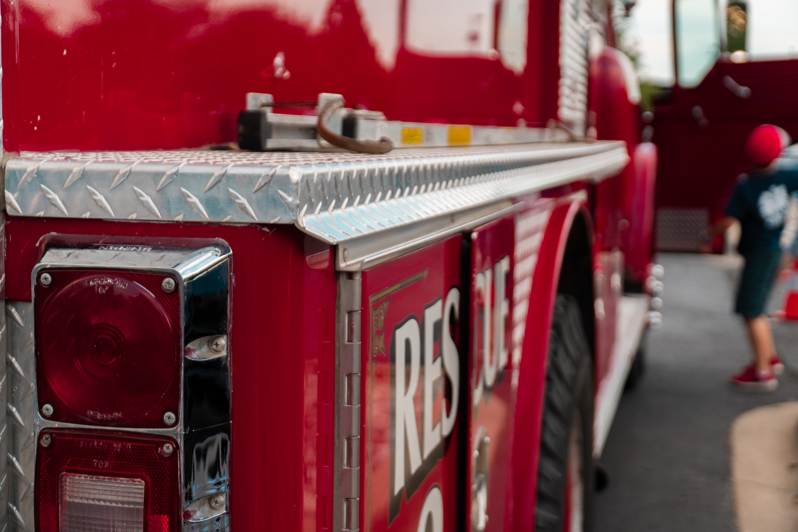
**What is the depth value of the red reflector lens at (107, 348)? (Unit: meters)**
Approx. 1.070m.

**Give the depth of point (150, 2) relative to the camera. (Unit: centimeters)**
Approx. 118.0cm.

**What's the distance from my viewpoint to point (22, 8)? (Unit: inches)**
Approx. 42.5in.

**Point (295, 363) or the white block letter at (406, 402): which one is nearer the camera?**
Point (295, 363).

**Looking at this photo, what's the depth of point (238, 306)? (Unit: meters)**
Approx. 1.071m.

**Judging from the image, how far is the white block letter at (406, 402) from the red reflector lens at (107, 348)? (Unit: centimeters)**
Approx. 31.8cm.

